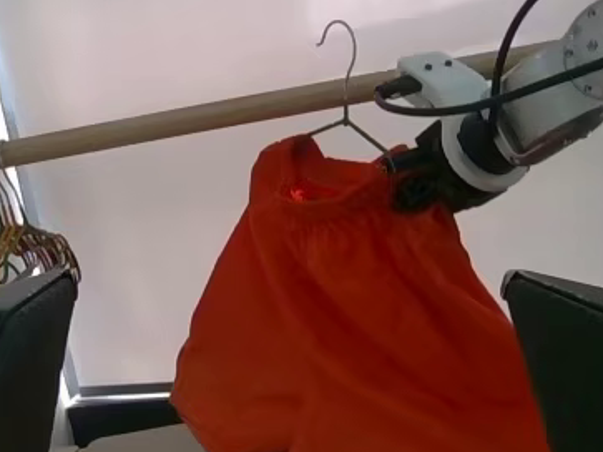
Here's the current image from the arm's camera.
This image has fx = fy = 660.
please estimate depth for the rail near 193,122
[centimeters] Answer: 65 cm.
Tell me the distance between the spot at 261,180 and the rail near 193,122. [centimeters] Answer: 9 cm.
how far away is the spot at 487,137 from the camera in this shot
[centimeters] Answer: 45 cm.
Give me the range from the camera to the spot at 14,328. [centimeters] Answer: 7 cm.
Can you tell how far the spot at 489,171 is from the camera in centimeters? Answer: 47 cm.
